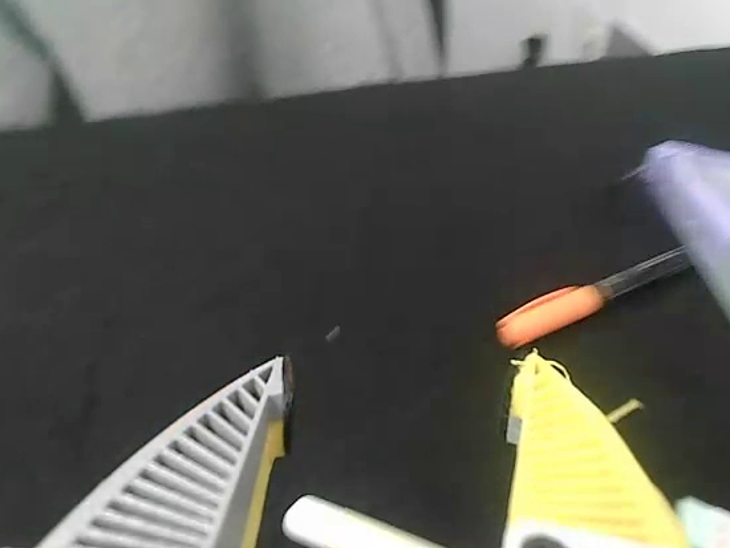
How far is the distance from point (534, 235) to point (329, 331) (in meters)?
0.111

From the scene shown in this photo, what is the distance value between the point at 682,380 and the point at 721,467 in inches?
1.38

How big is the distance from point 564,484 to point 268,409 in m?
0.052

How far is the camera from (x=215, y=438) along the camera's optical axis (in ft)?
0.326

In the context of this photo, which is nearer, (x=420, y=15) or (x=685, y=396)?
(x=685, y=396)

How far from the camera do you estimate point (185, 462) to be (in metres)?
0.092

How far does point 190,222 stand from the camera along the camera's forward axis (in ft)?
1.020

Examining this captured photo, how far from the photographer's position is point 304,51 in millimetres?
534

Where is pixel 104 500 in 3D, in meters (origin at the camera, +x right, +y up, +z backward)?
(-0.036, -0.031, -0.083)

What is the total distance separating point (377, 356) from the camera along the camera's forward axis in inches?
9.57

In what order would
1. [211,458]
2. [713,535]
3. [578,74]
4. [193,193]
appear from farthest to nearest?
[578,74]
[193,193]
[713,535]
[211,458]

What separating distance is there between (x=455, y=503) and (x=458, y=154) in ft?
0.666

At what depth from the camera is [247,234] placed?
302 millimetres

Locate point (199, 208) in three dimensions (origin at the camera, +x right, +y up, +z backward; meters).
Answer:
(-0.088, 0.035, -0.319)

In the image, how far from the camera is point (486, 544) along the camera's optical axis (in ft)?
0.622

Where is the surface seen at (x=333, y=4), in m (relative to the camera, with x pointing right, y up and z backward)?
(-0.027, 0.232, -0.518)

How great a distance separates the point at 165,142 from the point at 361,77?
241mm

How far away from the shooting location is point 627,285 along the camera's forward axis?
261 millimetres

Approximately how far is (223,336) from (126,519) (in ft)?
0.579

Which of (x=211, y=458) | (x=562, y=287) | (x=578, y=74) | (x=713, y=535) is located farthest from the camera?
(x=578, y=74)

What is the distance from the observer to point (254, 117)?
1.261 feet

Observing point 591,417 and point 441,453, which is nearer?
point 591,417

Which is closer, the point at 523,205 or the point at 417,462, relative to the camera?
the point at 417,462
